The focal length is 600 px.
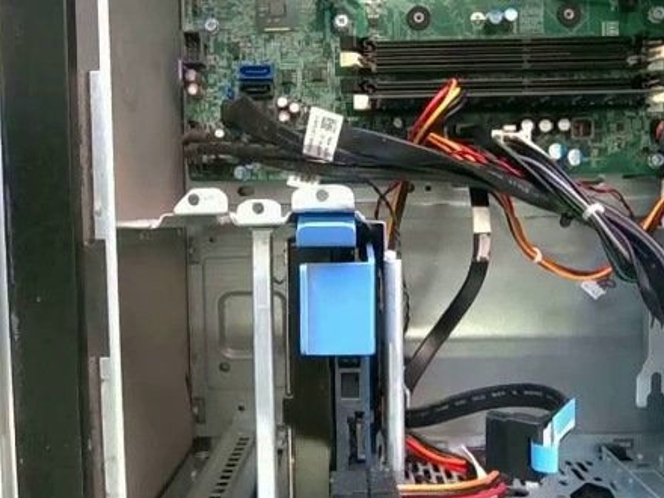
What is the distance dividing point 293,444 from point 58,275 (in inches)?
3.22

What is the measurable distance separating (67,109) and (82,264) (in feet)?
0.132

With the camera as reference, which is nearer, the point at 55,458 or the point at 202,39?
the point at 55,458

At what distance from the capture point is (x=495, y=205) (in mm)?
321

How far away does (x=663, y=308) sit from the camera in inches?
8.69

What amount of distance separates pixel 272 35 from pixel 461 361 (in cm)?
19.9

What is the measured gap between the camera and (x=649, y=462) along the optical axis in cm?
31.3

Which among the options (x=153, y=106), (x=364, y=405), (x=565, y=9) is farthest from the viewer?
(x=565, y=9)

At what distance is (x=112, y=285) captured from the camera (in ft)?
0.528

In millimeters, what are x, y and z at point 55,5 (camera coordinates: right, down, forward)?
(-70, -62, 150)

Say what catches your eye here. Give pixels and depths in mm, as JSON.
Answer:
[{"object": "disk", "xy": [337, 301], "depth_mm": 169}]

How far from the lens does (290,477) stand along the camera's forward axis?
0.582ft

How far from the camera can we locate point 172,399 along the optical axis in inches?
11.24

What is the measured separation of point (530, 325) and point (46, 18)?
0.886ft

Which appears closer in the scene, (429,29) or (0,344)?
(429,29)

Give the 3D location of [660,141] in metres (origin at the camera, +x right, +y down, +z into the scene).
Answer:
(0.160, -0.053, 0.291)

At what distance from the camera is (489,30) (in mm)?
300

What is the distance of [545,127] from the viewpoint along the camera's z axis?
0.958 feet
